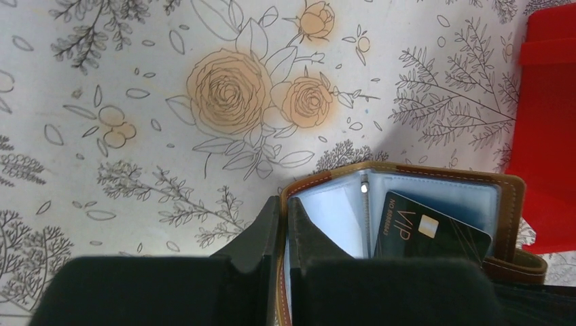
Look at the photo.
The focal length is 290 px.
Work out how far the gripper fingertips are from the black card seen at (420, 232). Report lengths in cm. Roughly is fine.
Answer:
8 cm
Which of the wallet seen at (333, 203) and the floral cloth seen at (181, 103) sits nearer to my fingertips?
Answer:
The wallet
